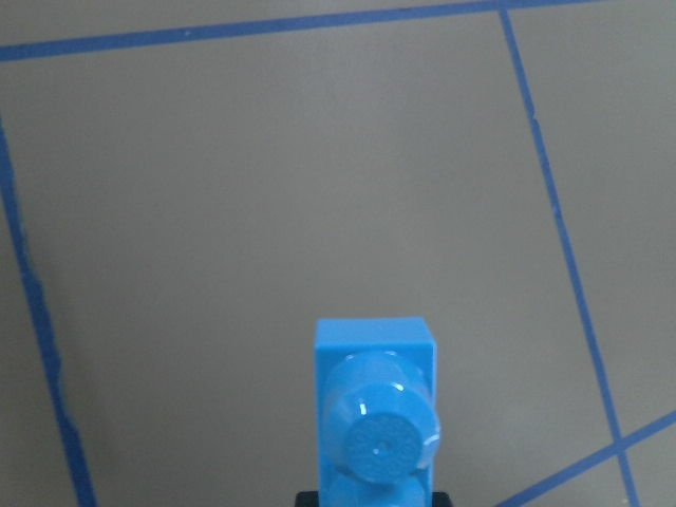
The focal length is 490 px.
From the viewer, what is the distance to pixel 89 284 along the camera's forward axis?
30.5 centimetres

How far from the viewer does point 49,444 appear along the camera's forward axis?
28.9 cm

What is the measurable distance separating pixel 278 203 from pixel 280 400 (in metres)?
0.137

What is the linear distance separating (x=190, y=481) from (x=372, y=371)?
233 mm

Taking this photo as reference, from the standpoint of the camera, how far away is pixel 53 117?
308 millimetres

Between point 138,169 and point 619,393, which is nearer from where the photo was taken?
point 138,169

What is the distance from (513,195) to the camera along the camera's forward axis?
1.354ft

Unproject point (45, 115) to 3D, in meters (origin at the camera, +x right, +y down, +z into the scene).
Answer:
(-0.183, -0.088, 0.306)

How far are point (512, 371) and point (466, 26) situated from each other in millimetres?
289

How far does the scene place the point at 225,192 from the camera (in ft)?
1.106

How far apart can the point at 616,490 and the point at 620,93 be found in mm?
359

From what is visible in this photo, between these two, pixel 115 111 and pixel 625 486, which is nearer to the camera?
pixel 115 111

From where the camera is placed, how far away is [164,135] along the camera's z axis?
328 mm

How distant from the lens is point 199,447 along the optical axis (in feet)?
1.033

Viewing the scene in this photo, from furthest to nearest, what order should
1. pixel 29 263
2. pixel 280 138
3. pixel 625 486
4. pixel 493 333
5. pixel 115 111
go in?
1. pixel 625 486
2. pixel 493 333
3. pixel 280 138
4. pixel 115 111
5. pixel 29 263

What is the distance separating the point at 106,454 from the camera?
29.8cm

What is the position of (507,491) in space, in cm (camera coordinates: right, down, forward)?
(13.2, 18.4, 38.3)

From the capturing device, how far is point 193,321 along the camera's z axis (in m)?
0.322

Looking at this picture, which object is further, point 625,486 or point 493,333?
point 625,486

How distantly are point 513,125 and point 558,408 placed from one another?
24.0cm

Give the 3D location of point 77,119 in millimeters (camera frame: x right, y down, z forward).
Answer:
(-166, -87, 312)

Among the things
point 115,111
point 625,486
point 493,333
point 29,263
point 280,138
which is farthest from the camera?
point 625,486

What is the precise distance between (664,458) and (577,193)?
0.250 meters
